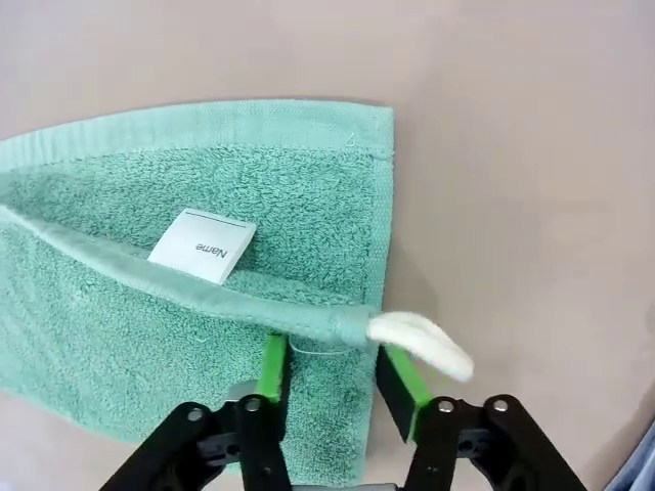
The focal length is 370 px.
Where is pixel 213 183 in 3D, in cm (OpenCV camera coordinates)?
(-4.5, -2.7, 13.8)

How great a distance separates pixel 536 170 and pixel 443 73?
49 mm

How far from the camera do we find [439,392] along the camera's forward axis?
0.15m

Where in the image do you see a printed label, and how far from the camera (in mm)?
(203,247), 127 mm

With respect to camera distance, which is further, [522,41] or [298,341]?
[298,341]

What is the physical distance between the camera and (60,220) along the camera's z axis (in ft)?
0.50

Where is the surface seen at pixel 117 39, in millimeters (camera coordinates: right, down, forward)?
(-93, -93, 125)

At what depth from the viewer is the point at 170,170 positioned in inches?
5.47

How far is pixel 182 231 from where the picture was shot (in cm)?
13.2

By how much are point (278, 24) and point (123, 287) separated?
133 millimetres

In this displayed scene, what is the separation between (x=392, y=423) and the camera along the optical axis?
16.2 centimetres

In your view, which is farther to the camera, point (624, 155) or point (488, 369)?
point (488, 369)

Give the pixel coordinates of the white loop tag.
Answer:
(422,343)

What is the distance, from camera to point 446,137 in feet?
0.40

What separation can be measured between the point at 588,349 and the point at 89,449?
1.112ft

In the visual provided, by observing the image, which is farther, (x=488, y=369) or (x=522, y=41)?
(x=488, y=369)

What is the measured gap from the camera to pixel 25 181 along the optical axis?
0.15m

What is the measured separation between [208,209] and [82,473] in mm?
296

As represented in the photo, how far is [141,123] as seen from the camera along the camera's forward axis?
0.14 m
